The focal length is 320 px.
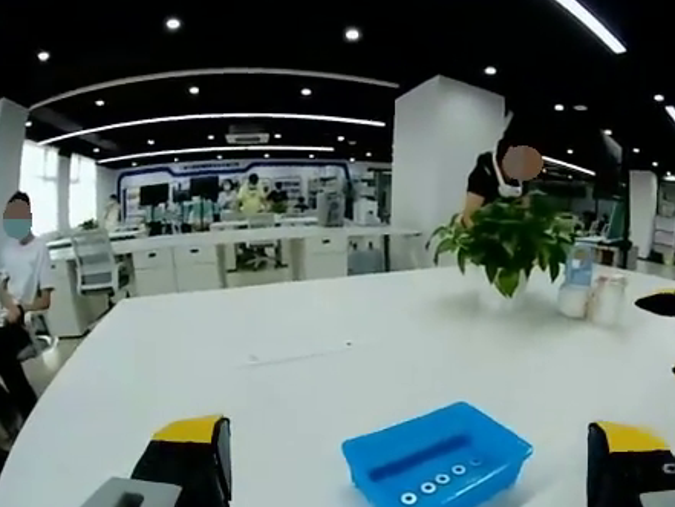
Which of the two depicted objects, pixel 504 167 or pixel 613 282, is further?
pixel 504 167

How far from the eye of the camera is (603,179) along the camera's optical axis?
4.878 feet

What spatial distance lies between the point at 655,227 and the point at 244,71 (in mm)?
6744

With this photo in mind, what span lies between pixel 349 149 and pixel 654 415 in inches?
243.83

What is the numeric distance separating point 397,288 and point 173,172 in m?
5.99

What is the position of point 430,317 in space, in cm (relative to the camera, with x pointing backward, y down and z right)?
(-78.9, 16.6, 23.6)

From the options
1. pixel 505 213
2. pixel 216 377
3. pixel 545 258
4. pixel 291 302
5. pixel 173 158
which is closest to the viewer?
pixel 216 377

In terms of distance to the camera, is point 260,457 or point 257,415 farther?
point 257,415

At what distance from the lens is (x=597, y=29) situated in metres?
1.23

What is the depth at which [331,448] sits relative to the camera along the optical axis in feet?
1.16

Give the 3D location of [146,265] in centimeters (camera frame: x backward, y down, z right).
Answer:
(-241.9, 8.0, -166.3)

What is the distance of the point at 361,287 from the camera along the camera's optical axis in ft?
3.60

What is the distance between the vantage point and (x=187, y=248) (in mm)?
2524

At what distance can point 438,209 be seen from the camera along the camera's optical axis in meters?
3.16

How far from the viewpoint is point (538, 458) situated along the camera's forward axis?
0.27 meters

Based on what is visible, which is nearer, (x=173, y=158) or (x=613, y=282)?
(x=613, y=282)

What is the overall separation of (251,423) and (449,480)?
0.27 metres

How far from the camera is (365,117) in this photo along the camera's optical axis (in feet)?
17.05

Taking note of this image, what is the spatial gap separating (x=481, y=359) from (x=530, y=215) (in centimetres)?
40.8

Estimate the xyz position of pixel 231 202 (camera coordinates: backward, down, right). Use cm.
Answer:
(-563.1, -90.9, -195.5)

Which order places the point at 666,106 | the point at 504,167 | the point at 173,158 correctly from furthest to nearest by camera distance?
1. the point at 173,158
2. the point at 666,106
3. the point at 504,167

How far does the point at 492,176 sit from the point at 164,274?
255.5 cm

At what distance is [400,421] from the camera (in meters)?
0.40
